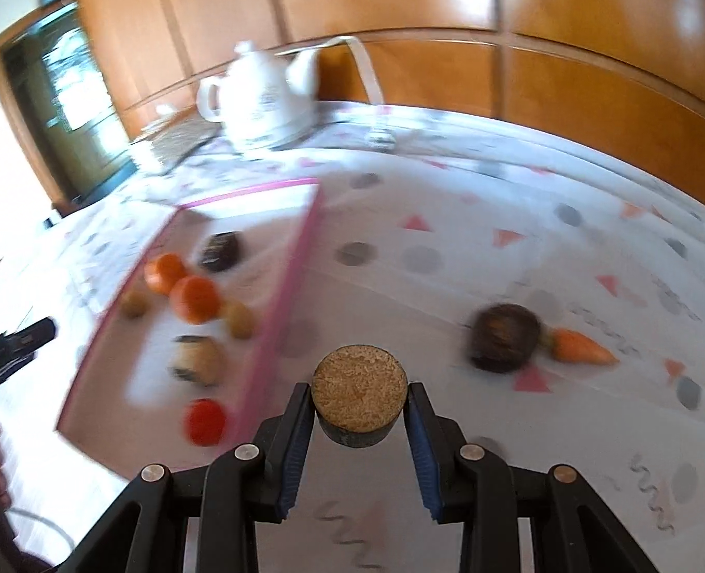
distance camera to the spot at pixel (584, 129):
30.2 centimeters
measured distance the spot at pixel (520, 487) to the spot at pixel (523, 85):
45.1 centimeters
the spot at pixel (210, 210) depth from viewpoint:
34.8 centimeters
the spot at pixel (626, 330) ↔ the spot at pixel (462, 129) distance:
33.5 centimeters
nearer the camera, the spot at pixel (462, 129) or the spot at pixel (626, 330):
the spot at pixel (626, 330)
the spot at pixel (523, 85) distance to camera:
31.8 centimeters
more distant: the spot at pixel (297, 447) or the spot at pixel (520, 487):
the spot at pixel (297, 447)
